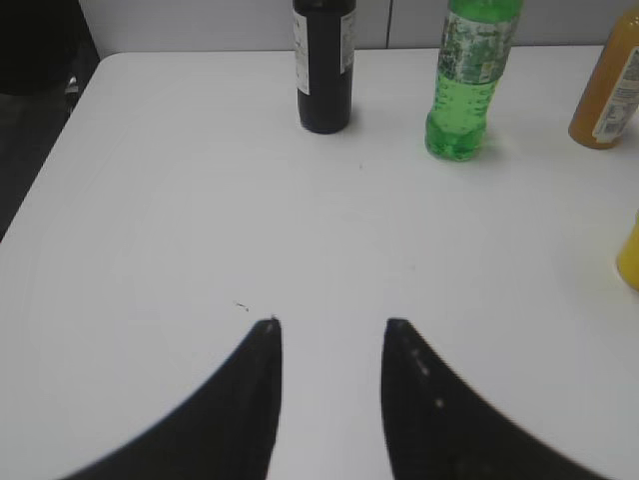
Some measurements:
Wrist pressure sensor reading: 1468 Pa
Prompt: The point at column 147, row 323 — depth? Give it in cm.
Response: I'd say 36.4 centimeters.

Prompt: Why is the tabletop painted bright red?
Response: It isn't red; it's white.

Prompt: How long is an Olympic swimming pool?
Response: 50 metres

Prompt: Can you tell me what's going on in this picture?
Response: Two dark gripper fingers reach over a white table, with a black cylindrical item, a green bottle, a brownish-orange container and part of something yellow toward the far and right sides.

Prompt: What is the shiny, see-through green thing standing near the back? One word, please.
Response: Bottle

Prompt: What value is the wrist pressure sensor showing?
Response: The wrist pressure sensor reads 1468 Pa.

